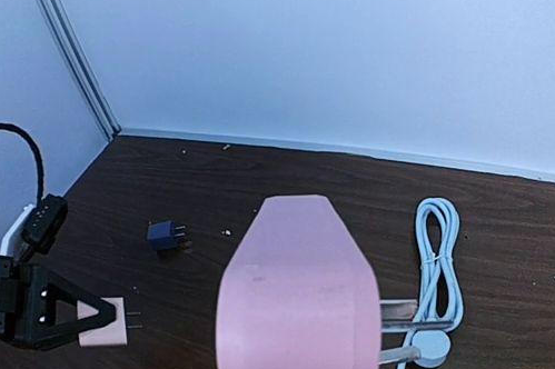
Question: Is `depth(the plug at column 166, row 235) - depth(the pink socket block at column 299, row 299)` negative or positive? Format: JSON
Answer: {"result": "positive"}

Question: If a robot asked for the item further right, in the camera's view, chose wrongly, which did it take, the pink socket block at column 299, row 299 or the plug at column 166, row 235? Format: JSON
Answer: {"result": "the plug"}

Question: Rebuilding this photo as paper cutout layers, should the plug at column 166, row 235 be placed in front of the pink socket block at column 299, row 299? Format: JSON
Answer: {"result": "no"}

